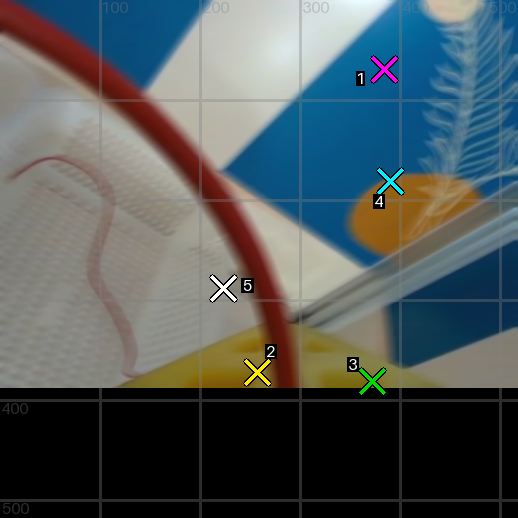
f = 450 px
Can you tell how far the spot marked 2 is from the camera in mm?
72 mm.
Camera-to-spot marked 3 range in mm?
70 mm.
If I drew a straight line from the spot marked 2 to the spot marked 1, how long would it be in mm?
406 mm.
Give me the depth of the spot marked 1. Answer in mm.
429 mm.
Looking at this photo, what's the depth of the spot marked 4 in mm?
520 mm.
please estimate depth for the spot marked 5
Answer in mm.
475 mm.
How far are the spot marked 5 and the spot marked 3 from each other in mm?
415 mm.
